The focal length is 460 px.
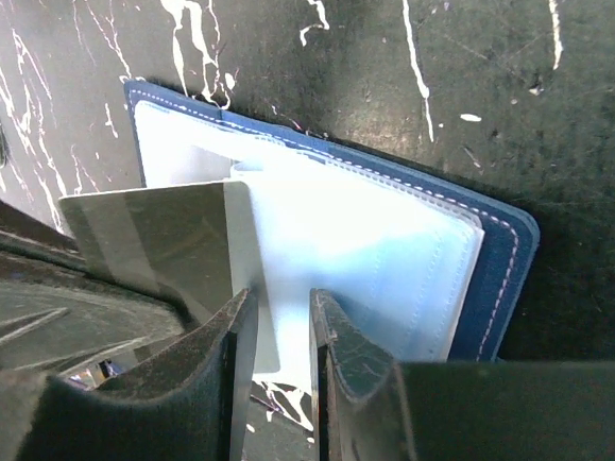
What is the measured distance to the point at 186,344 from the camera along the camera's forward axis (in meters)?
0.095

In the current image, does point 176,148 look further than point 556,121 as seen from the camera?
Yes

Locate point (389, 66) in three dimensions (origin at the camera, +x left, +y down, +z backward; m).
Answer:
(-0.019, -0.038, -0.109)

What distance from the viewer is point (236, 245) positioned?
0.489ft

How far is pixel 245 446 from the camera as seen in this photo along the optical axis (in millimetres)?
258

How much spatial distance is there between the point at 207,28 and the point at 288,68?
3.5cm

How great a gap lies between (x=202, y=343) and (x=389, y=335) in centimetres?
5.9

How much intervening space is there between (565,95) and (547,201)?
0.070 ft

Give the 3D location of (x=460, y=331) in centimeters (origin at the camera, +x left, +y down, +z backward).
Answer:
(-3.9, 2.6, -11.8)

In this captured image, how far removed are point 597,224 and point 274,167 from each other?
0.274 feet

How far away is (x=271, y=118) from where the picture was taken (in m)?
0.141

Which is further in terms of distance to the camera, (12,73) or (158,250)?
(12,73)

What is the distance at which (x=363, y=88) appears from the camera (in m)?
0.116

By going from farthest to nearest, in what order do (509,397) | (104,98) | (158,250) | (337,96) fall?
(104,98) > (158,250) > (337,96) > (509,397)

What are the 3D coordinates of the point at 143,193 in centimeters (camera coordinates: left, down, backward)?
(4.8, -1.1, -13.5)

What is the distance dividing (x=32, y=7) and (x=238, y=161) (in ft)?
0.520

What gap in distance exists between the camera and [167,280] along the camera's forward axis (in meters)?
0.147

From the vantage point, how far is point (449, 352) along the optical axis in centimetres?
12.2

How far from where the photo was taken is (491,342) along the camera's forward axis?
0.112 meters

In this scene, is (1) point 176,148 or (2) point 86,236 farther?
(1) point 176,148

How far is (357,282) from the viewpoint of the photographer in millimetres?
134

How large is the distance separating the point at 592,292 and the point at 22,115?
1.031 ft

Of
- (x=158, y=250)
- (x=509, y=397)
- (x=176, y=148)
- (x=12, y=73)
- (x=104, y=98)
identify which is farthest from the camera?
(x=12, y=73)
